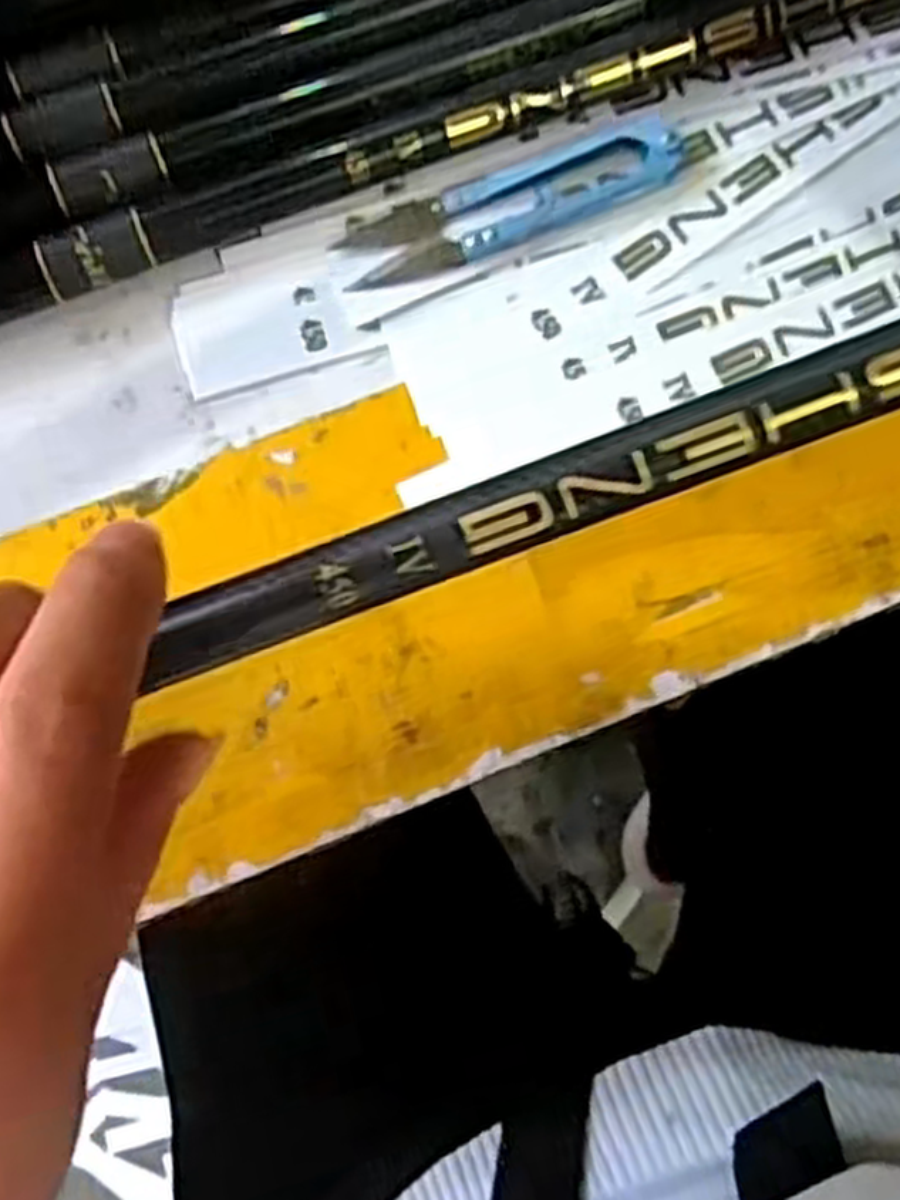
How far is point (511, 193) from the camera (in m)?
0.317
